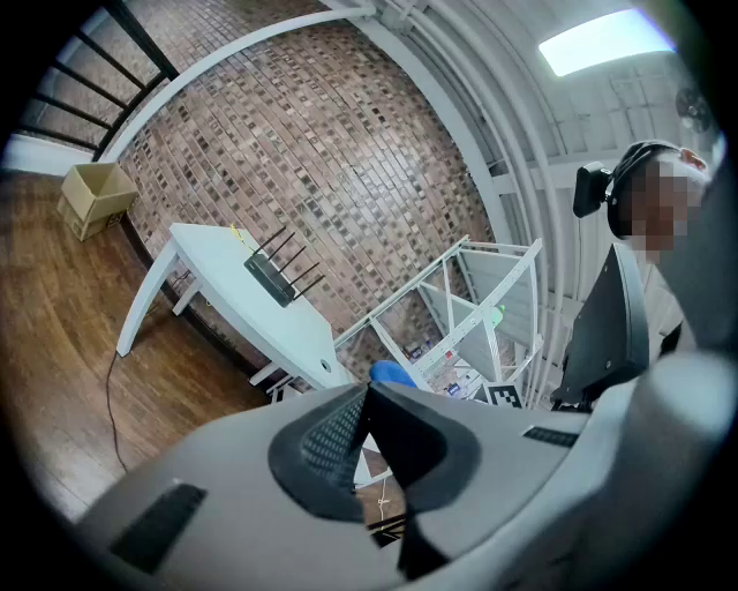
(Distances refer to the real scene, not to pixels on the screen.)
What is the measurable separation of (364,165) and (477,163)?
1.068 m

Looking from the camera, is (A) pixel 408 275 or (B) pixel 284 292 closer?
(B) pixel 284 292

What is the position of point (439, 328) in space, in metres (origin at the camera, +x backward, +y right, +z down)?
(-1.450, 0.639, 0.324)

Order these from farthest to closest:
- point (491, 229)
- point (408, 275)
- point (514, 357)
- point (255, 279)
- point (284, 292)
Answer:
point (514, 357) → point (491, 229) → point (408, 275) → point (284, 292) → point (255, 279)

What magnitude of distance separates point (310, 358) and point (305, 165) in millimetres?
1049

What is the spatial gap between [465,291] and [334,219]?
127.1 cm

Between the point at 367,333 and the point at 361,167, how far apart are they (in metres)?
1.141

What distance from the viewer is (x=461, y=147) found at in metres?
1.100

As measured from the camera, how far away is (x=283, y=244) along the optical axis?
0.795 metres

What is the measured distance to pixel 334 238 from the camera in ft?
3.423

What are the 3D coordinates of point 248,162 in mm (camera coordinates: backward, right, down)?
(-767, -701, -766)

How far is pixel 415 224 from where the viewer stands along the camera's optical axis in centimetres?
117.1

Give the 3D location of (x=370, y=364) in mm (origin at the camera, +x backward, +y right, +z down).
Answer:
(-1376, 28, 600)

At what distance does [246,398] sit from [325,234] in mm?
1203

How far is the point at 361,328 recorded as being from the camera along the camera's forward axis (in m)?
1.185

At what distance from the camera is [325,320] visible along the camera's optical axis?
1.152 meters

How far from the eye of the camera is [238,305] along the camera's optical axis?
1.441 ft

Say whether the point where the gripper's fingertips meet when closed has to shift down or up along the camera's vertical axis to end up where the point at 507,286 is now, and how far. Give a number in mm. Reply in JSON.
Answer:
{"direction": "up", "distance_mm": 77}

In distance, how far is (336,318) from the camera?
1.185m

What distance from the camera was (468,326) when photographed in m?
0.687

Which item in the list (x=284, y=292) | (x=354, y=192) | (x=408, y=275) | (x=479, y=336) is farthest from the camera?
(x=408, y=275)

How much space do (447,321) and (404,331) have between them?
35.8cm

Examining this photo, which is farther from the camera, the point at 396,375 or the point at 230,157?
the point at 230,157

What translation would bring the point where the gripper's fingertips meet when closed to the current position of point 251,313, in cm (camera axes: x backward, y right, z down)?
(-36.6, -36.2, 1.3)

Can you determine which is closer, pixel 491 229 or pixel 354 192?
pixel 354 192

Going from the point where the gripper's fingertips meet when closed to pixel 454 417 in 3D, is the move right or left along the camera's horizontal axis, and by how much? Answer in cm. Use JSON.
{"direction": "right", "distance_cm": 2.8}

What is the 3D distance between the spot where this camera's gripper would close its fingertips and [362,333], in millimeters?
1193
